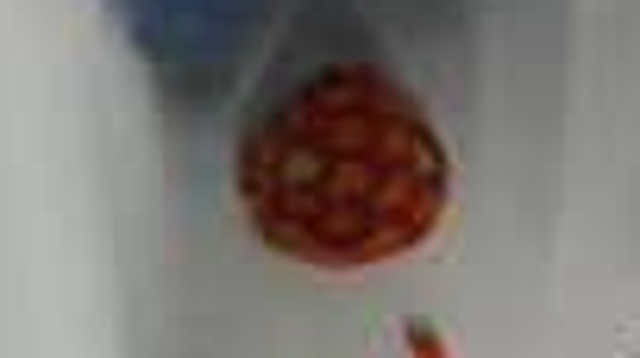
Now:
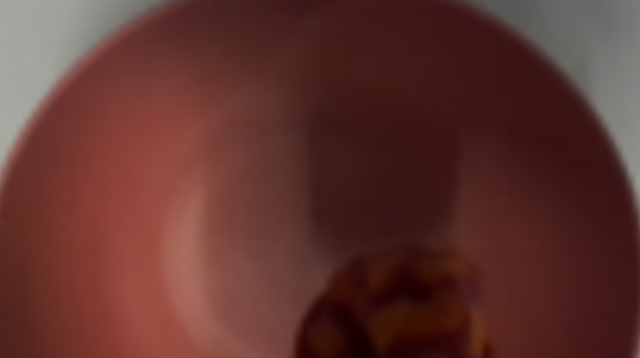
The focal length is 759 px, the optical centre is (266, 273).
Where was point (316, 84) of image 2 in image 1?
out of view
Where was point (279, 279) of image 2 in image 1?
out of view
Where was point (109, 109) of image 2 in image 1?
out of view
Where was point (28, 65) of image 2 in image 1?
out of view
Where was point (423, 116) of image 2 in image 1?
out of view
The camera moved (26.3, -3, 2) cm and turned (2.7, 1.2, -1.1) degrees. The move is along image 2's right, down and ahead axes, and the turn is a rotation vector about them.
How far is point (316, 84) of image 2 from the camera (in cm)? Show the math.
Same point in image 1: out of view, so can't triangulate
Depth by eye ~ 22.1 cm
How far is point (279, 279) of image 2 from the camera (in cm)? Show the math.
Same point in image 1: out of view, so can't triangulate
Depth by eye ~ 24.4 cm
